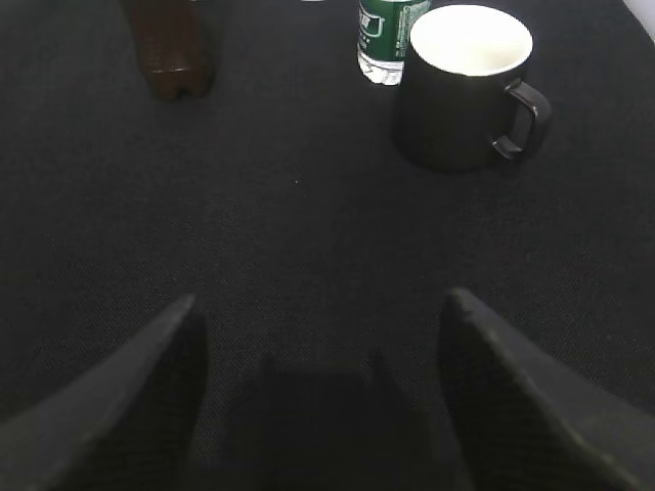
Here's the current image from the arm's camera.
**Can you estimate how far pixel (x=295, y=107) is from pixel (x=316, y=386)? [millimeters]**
Roughly 230 millimeters.

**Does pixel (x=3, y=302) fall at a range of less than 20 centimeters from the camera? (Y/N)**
N.

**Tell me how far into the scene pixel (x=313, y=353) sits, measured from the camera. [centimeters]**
It's roughly 29.0 centimeters from the lens.

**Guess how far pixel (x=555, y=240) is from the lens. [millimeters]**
Estimated at 324 millimeters.

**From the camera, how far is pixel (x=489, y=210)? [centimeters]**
The camera is 34.2 centimeters from pixel (x=489, y=210).

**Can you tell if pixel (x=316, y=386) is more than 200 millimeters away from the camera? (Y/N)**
Y.

